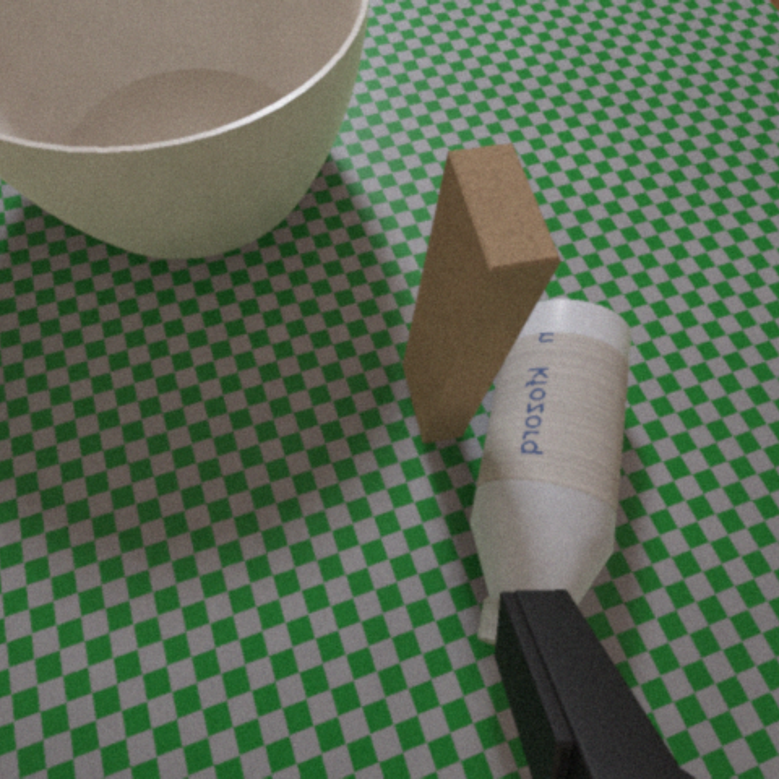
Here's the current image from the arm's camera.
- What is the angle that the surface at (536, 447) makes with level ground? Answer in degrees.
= 27
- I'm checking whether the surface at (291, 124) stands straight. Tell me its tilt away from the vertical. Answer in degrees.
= 4
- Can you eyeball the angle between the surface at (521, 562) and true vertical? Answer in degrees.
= 53
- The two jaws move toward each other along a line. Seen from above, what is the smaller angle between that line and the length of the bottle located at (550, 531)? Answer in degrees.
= 74
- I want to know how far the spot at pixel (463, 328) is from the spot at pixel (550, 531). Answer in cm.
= 7.4
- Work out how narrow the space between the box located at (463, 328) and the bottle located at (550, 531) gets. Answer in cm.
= 0.6
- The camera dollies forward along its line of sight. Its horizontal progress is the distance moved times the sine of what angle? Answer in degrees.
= 25
